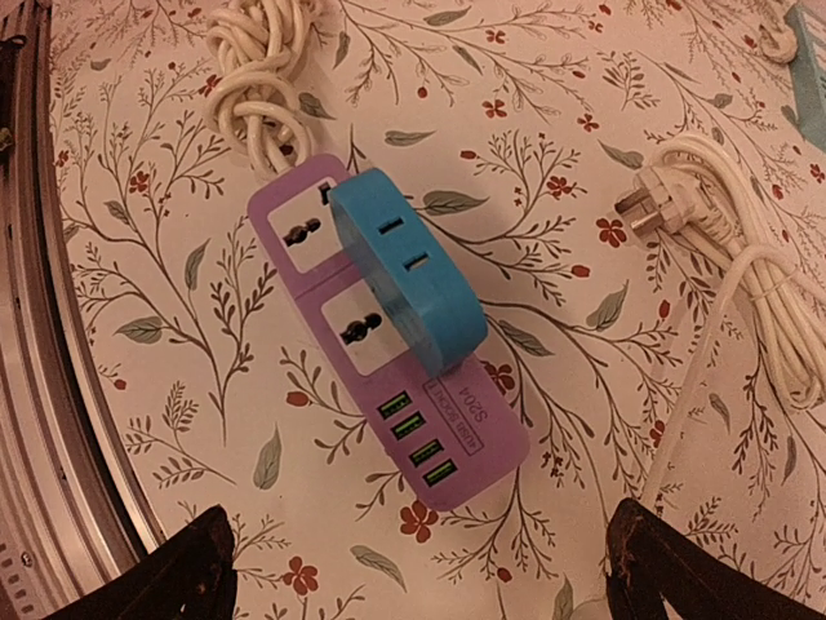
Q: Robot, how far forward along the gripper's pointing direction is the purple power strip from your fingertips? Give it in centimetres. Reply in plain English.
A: The approach depth from the fingertips to the purple power strip is about 6.2 cm.
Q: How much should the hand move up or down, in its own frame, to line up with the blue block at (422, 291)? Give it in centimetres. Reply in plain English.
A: For the arm to point straight at the blue block at (422, 291), its up/down shift in gripper coordinates is 4.3 cm up.
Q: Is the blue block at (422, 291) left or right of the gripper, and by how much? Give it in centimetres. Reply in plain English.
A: In the left-right direction, the blue block at (422, 291) is displaced from the claw by 0.1 cm right.
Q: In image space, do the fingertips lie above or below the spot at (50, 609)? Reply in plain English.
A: In the camera image, the fingertips are above the spot at (50, 609).
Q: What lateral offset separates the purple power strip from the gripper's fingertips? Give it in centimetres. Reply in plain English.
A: To line the gripper up with the purple power strip, it needs to move 1.4 cm right.
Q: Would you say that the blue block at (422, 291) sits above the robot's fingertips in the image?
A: Yes.
